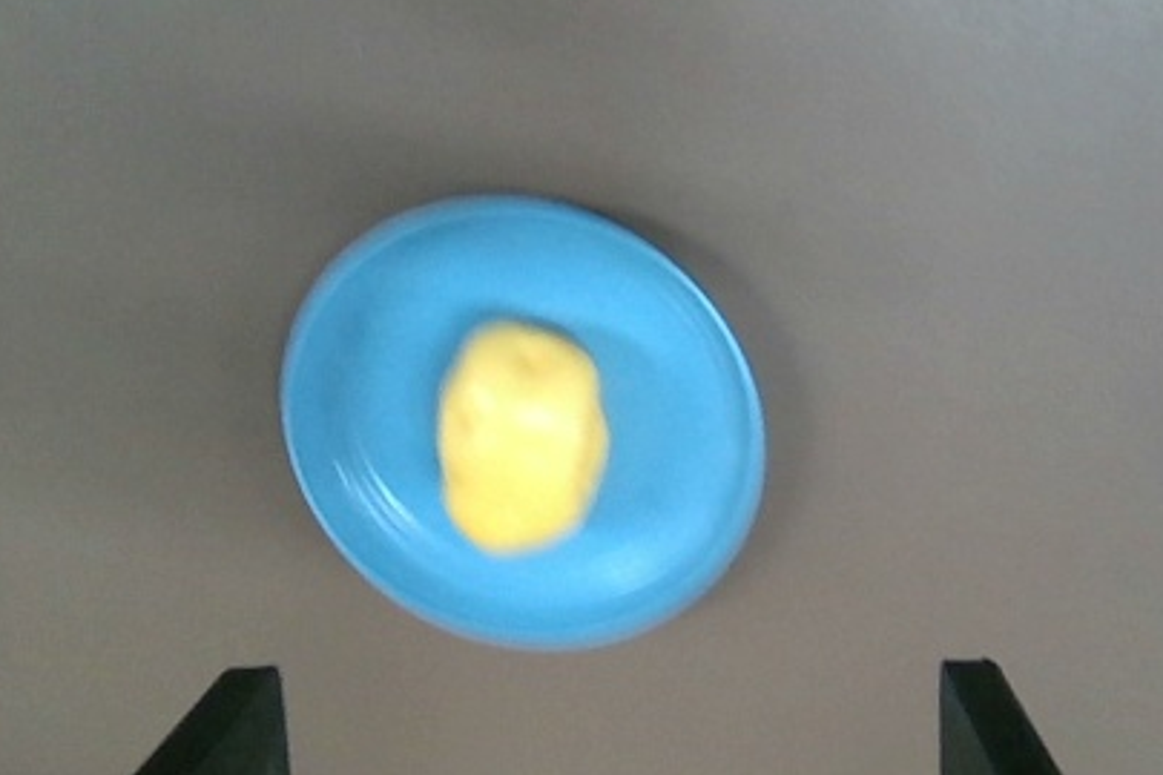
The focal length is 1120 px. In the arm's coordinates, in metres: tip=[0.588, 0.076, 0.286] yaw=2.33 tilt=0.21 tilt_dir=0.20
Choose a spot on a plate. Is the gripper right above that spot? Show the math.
Plate: at (446, 268)
Going straight down, the gripper lands at: (737, 214)
Error right in the image ≈ -0.118 m
Error up in the image ≈ -0.021 m
Image right, in the arm's axes = (cos(yaw), sin(yaw)) = (cos(2.33), sin(2.33)) = (-0.688, 0.725)
Image up, in the arm's axes = (-sin(yaw), cos(yaw)) = (-0.725, -0.688)
Move = error right × image right + error up × image up = -0.118 × (-0.688, 0.725) + (-0.021) × (-0.725, -0.688) = (0.096, -0.071) m
Goal = tip + move = (0.588, 0.076) + (0.096, -0.071) = (0.684, 0.005) m
Distance to move = √(0.096² + (-0.071)²) = 0.119 m
Lined up (within 0.02 m)? 0.119 ≥ 0.02, so no
